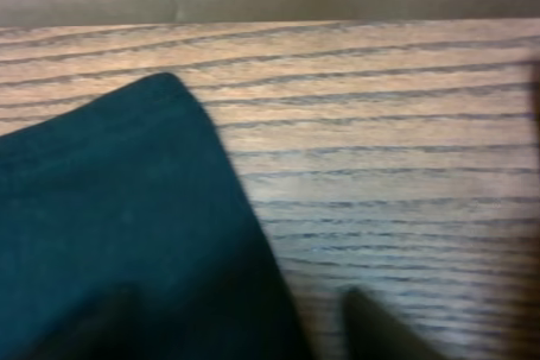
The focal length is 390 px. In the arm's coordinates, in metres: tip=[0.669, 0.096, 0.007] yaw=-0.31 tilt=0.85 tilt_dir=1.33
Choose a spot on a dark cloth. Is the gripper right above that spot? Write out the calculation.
Dark cloth: pixel (88, 207)
Where the gripper would land: (232, 305)
Offset right in the image ≈ -0.043 m
Offset up in the image ≈ 0.027 m
Image right, in the arm's axes = (cos(yaw), sin(yaw)) = (cos(-0.31), sin(-0.31)) = (0.952, -0.305)
Image up, in the arm's axes = (-sin(yaw), cos(yaw)) = (0.305, 0.952)
Move = offset right * image right + offset up * image up = -0.043 * (0.952, -0.305) + 0.027 * (0.305, 0.952) = (-0.033, 0.039) m
Target = tip + move = (0.669, 0.096) + (-0.033, 0.039) = (0.636, 0.135) m
Length of the move = sqrt((-0.033)^2 + 0.039^2) = 0.051 m
Lined up (within 0.02 m)? 0.051 >= 0.02, so no
